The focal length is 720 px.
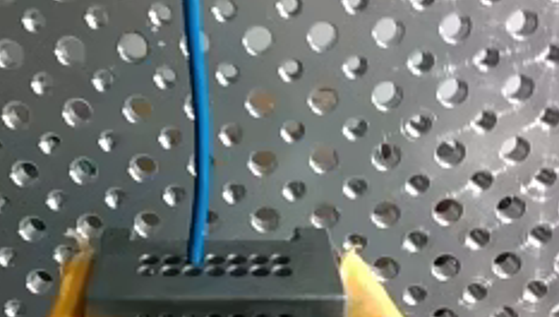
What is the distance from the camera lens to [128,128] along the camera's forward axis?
23.3 cm

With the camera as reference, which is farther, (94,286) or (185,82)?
(185,82)

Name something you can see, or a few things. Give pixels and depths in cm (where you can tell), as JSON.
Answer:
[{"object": "perforated table", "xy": [531, 114], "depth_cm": 24.0}, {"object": "dark grey connector", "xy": [214, 274], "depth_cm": 12.0}, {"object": "blue cable", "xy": [197, 54]}]

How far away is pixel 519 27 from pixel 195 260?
0.155 metres

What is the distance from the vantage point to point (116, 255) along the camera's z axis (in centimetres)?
12.3

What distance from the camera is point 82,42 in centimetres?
22.5

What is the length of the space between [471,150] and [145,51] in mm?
110

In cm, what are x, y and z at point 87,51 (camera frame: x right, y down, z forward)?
(-6.1, -3.4, 22.6)

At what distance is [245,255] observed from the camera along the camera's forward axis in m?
0.123

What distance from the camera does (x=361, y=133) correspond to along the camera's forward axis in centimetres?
24.0

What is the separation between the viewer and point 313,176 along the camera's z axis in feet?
0.791

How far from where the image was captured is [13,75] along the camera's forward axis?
0.743ft

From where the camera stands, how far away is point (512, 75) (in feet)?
0.777

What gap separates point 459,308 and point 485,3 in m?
0.102

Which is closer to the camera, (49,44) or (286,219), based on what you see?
(49,44)

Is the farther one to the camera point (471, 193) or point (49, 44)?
point (471, 193)

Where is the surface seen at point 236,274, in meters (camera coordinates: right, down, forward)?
(-0.007, 0.019, 0.120)

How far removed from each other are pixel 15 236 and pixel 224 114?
0.084 metres
